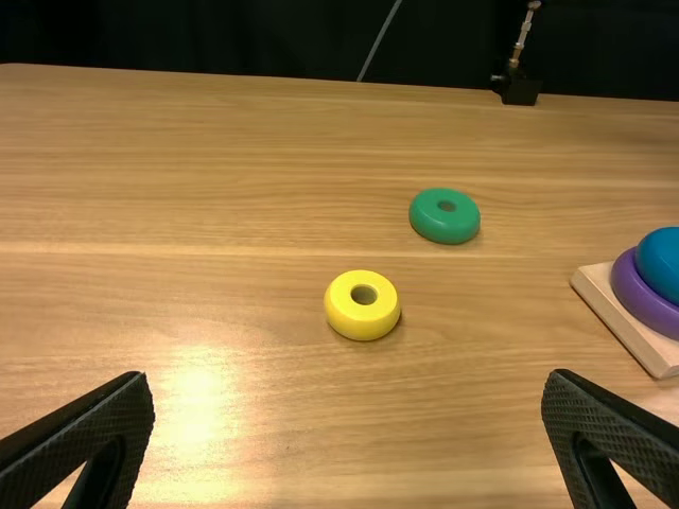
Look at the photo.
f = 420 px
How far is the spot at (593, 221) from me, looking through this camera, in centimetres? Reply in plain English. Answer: The spot at (593, 221) sits 37.2cm from the camera.
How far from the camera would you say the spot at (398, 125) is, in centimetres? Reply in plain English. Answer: The spot at (398, 125) lies at roughly 48.5cm from the camera.
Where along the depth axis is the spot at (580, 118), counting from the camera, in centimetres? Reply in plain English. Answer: The depth of the spot at (580, 118) is 54.7cm.
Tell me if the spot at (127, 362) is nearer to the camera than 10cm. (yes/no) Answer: no
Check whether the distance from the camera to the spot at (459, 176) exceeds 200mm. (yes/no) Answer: yes
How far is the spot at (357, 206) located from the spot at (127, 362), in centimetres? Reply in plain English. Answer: Taking depth into account, the spot at (357, 206) and the spot at (127, 362) are 21.1cm apart.
